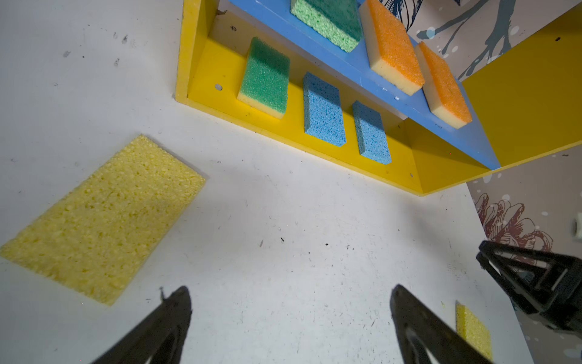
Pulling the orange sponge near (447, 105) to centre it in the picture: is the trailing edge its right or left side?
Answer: Right
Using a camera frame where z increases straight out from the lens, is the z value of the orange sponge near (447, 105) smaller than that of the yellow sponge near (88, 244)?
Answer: No
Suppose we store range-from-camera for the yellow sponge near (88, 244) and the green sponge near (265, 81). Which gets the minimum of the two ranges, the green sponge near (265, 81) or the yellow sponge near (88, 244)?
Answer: The yellow sponge
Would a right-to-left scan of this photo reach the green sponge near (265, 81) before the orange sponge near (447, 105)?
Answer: No
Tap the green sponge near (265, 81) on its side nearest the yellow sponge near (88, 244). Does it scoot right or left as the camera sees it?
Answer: Right
